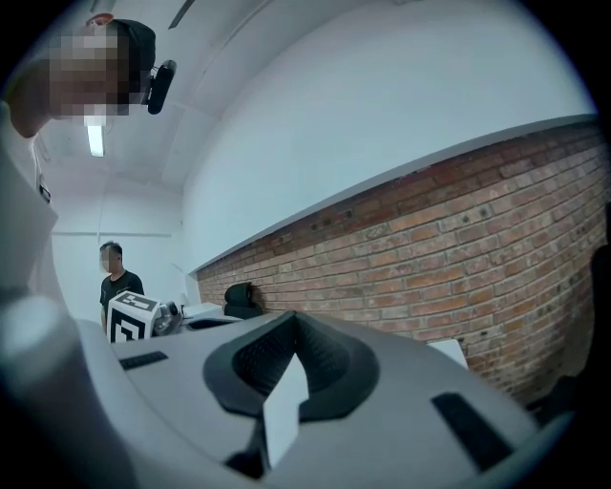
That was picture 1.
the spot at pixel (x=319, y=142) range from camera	54.5cm
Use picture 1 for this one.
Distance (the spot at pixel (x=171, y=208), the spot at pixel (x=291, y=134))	254.1cm
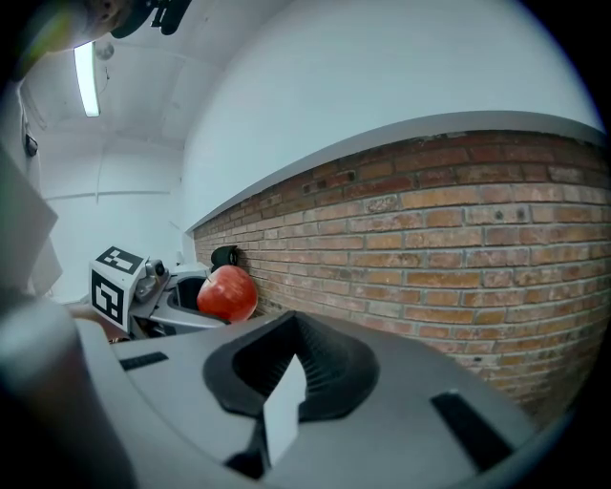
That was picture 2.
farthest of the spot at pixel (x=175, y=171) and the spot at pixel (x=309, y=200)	the spot at pixel (x=175, y=171)
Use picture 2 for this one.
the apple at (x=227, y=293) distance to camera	14.8cm
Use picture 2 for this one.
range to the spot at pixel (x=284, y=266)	70.3cm
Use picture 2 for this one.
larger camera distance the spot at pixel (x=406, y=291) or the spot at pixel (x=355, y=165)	the spot at pixel (x=355, y=165)
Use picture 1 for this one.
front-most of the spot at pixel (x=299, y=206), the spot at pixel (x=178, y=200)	the spot at pixel (x=299, y=206)
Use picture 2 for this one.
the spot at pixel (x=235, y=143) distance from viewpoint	64.7cm
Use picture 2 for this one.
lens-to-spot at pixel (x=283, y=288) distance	72.3cm
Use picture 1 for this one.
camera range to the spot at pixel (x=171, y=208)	192.8cm
